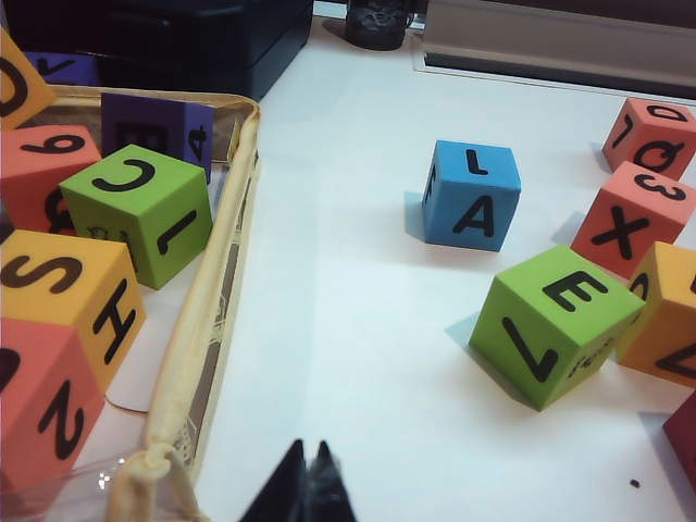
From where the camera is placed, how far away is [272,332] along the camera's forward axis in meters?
0.258

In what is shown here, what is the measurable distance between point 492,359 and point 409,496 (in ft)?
0.277

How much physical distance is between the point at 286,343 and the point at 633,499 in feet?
0.559

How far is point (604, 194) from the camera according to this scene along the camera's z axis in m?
0.305

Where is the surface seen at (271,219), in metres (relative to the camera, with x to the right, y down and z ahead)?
(-0.058, -0.029, 0.331)

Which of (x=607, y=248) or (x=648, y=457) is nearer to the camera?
(x=648, y=457)

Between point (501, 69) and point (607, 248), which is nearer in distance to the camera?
point (607, 248)

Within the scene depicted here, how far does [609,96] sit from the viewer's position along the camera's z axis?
566mm

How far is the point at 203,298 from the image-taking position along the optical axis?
206 mm

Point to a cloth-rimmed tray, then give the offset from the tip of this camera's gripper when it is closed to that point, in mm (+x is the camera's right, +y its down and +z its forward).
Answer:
[208, 315], offset (-51, -16, 105)

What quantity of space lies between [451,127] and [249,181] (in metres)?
0.212

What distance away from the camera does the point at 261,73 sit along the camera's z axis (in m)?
0.433

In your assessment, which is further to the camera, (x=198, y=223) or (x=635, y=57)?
(x=635, y=57)

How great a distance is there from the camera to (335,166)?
389 millimetres

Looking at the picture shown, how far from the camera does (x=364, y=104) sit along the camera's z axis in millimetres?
480

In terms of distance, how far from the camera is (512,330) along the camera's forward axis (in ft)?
0.766

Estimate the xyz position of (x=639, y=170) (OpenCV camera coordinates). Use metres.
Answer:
(0.186, -0.061, 0.327)

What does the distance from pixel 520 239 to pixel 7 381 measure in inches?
11.60
